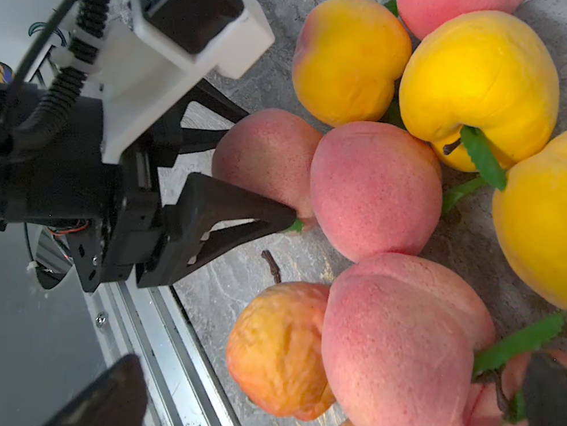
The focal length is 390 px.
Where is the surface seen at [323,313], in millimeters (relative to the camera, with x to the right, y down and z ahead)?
(24, 50, 221)

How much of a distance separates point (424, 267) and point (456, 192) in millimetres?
59

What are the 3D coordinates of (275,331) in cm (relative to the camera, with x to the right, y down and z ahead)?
(-0.2, 5.7, 21.8)

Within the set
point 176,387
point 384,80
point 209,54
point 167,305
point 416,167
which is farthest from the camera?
point 167,305

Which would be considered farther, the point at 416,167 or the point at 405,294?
the point at 416,167

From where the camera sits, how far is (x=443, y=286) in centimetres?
17.3

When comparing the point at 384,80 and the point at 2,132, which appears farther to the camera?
the point at 384,80

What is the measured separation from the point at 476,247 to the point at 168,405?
26.4 cm

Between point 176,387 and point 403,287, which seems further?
point 176,387

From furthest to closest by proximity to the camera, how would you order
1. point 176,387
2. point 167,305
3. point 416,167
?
point 167,305 → point 176,387 → point 416,167

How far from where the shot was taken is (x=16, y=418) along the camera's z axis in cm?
45.4

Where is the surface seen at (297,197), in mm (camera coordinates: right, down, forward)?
(9, -10, 227)

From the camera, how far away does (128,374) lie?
0.099 meters

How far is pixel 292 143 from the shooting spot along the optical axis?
0.226 m

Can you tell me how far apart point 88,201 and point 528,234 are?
0.656 feet

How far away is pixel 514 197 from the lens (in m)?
0.158

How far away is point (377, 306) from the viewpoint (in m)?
0.170

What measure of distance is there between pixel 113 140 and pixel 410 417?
166 mm

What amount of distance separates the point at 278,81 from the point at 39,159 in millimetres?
206

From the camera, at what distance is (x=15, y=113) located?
0.176 metres

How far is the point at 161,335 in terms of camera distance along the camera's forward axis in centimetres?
36.3

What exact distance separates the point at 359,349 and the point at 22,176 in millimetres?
161

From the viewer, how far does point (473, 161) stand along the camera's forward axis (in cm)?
17.2
